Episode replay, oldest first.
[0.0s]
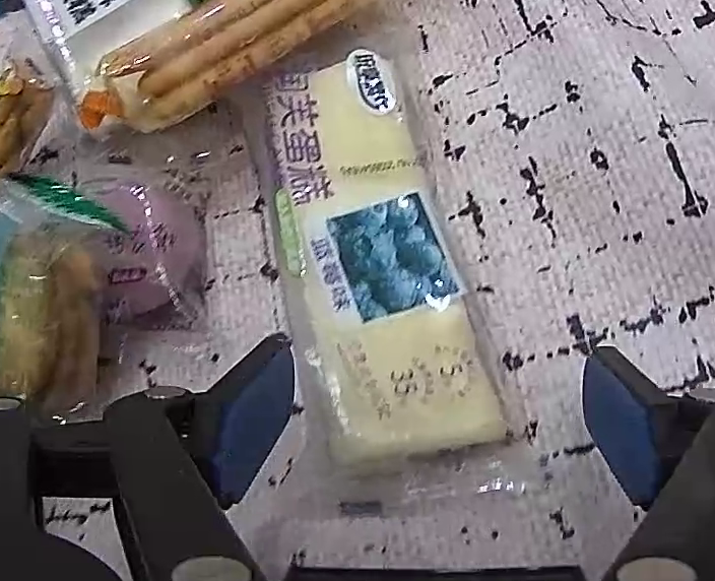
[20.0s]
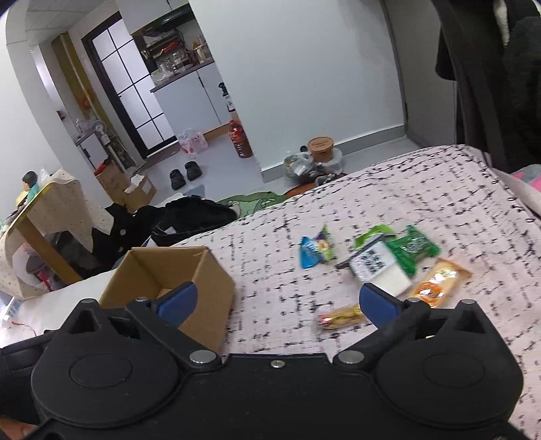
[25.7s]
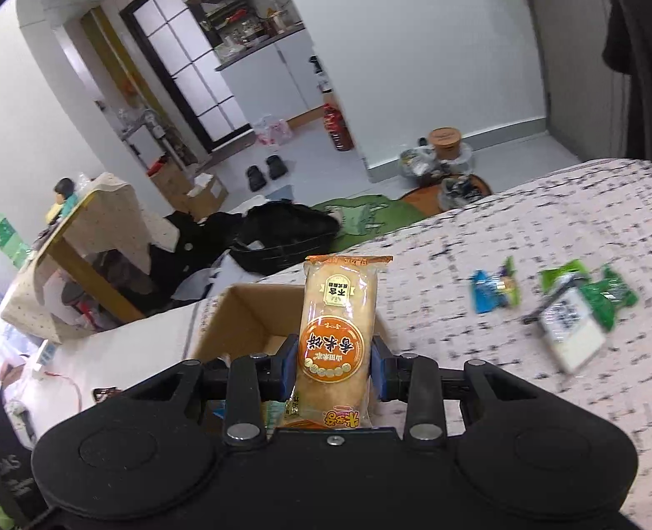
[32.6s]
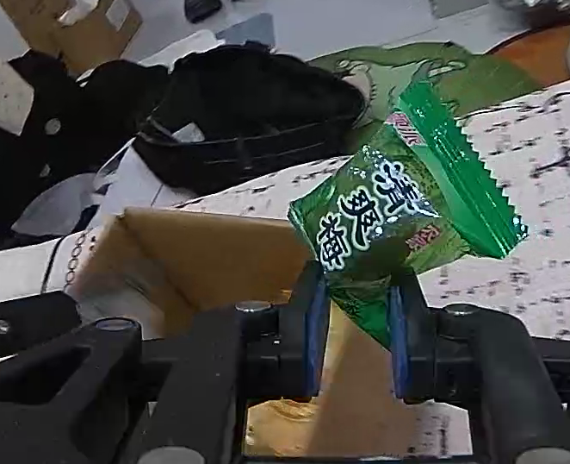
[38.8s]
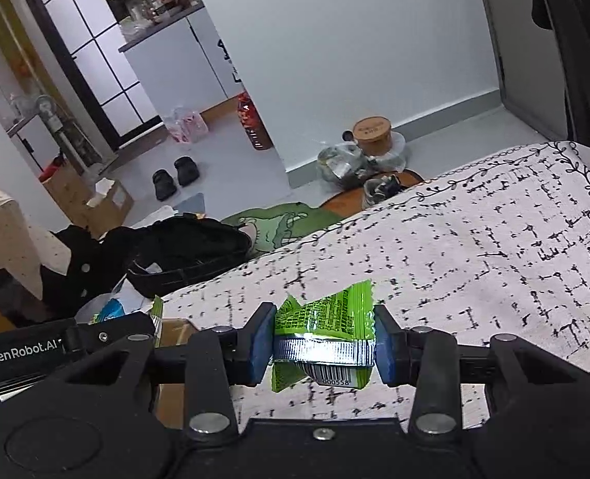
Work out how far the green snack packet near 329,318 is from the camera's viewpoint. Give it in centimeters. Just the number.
12.6
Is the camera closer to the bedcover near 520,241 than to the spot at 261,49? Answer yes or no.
yes
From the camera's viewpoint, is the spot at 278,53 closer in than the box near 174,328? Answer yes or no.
no
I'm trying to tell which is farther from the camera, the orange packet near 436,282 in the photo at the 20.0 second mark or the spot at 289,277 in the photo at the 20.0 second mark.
spot at 289,277 in the photo at the 20.0 second mark
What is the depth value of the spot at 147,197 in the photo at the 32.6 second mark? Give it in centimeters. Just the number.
109.3
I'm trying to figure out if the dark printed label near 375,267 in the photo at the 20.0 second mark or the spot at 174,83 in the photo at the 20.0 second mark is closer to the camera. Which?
dark printed label near 375,267 in the photo at the 20.0 second mark
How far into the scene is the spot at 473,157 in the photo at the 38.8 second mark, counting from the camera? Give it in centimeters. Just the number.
119.7
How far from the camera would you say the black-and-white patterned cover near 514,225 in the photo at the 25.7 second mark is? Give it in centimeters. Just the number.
32.8
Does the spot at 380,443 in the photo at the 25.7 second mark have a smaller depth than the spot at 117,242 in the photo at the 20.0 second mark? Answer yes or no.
yes
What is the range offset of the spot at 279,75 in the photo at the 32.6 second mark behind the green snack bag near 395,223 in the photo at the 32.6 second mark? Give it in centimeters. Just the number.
99.9
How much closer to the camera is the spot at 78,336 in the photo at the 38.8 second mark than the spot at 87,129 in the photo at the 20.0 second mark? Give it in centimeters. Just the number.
199.4
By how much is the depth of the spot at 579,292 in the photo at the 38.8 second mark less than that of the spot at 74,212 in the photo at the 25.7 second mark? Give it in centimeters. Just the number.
28.7
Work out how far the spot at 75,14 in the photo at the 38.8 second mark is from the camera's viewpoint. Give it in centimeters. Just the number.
229.3
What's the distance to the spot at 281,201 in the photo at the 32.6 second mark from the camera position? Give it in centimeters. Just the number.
43.9
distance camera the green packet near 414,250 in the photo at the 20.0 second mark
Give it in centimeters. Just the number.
25.7
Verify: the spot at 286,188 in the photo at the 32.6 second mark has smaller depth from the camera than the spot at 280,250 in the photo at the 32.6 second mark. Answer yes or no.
no
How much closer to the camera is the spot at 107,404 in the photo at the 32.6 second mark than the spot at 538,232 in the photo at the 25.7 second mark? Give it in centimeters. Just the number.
22.4
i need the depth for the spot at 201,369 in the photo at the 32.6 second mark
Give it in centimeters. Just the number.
8.2
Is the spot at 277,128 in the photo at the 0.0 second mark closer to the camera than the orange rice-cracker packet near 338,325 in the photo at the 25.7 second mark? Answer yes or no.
no
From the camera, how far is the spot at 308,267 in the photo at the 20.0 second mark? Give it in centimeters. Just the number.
33.4
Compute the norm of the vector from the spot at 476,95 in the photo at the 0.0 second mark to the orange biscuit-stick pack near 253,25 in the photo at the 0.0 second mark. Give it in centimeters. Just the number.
6.8
